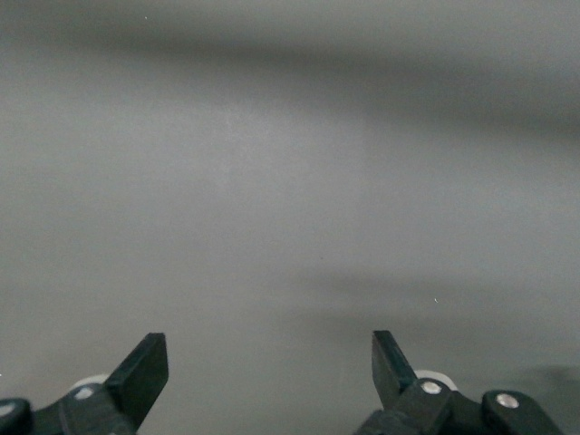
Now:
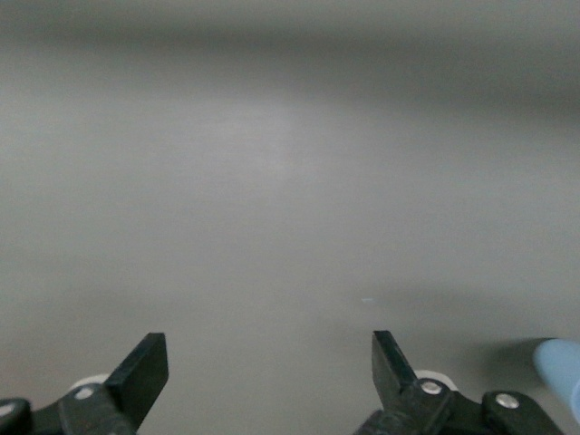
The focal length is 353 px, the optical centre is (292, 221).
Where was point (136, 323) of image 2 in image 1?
[213, 331]
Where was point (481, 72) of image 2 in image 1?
[543, 102]
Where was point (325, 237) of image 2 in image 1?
[403, 246]
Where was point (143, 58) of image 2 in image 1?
[225, 69]
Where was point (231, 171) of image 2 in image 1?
[314, 184]
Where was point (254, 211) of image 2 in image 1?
[336, 222]
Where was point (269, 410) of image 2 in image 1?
[346, 406]
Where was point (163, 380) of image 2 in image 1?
on the gripper
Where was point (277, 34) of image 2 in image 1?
[362, 56]
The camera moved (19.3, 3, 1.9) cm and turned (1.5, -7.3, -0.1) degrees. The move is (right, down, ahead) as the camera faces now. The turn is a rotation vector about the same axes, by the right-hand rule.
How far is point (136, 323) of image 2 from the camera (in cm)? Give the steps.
Match in image 1: (213, 331)
Lens distortion: small
Corrected for the turn = (213, 331) rotated by (-1.5, 7.3, 0.1) degrees = (259, 339)
Disparity in x = 259 - 136 = 123 px
Pixels from centre = 259 - 292 = -33 px
Depth = (focal length * move right - pixels from centre * move ahead) / disparity = (353 * 19.3 - (-33) * 1.9) / 123 = (6812.9 - (-62.7)) / 123 = 6875.6 / 123 = 55.9 cm
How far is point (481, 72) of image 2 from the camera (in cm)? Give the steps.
Match in image 1: (543, 102)
Lens distortion: small
Corrected for the turn = (543, 102) rotated by (-1.5, 7.3, 0.1) degrees = (615, 100)
Disparity in x = 615 - 481 = 134 px
Pixels from centre = 615 - 292 = 323 px
Depth = (focal length * move right - pixels from centre * move ahead) / disparity = (353 * 19.3 - 323 * 1.9) / 134 = (6812.9 - 613.7) / 134 = 6199.2 / 134 = 46.3 cm
